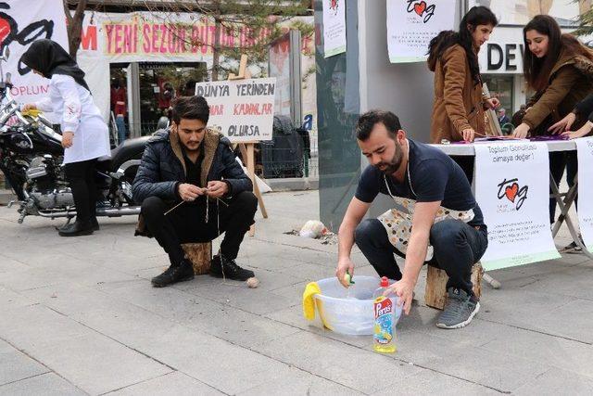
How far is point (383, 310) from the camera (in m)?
2.812
